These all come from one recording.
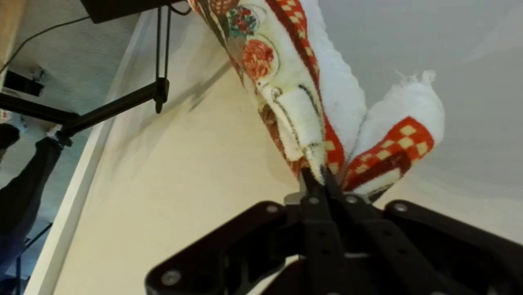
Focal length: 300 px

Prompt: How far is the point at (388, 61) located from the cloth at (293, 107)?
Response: 23.9 centimetres.

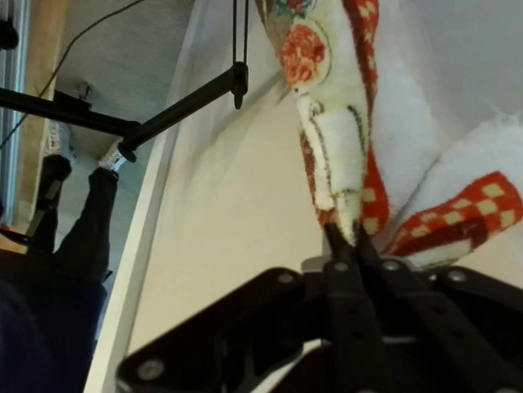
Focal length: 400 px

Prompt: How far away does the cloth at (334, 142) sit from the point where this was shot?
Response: 15.6 centimetres.

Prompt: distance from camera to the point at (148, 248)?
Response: 69.6 centimetres.

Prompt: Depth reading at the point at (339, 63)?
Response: 16.0 centimetres.

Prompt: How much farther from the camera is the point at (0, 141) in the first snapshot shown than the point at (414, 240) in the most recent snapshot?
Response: 145.9 centimetres.

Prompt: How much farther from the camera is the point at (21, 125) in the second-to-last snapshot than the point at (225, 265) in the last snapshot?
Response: 130.1 centimetres.

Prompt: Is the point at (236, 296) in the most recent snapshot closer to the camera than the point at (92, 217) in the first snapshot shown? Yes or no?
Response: Yes.

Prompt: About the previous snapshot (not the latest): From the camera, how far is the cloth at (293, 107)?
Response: 16.1 centimetres.

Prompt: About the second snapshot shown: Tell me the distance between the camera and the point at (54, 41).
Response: 79.0 centimetres.

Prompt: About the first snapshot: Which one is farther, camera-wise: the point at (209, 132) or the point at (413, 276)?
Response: The point at (209, 132).

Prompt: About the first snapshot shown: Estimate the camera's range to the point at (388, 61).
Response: 34.7 centimetres.

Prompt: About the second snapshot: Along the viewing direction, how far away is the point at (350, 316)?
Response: 9.5 centimetres.

